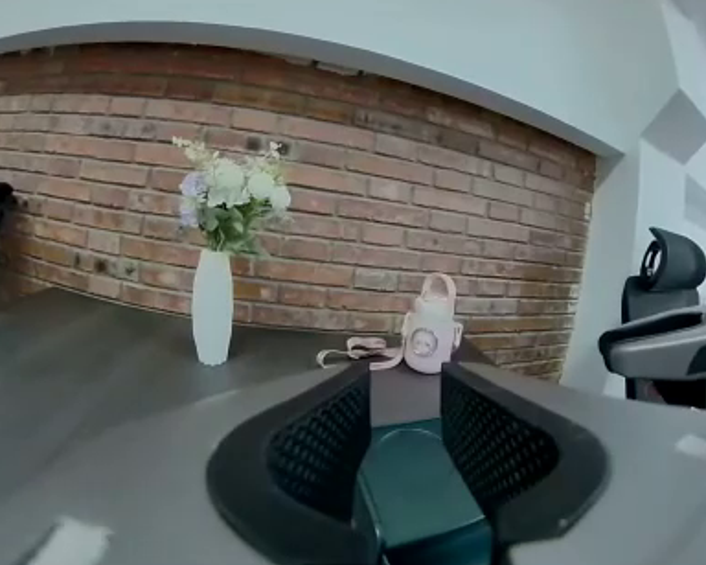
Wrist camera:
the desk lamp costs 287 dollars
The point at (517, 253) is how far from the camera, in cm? 76.1
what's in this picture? a gripper is over a dark tabletop with a white vase of flowers and a pink bottle with a strap, in front of a brick wall, with an office chair off to the right.
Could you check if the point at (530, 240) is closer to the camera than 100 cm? Yes
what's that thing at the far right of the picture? it's a black office chair with a headrest and armrests.
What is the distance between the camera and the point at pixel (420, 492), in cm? 23.1
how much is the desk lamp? it costs 287 dollars.
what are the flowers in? they're in a white vase.
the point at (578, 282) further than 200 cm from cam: No
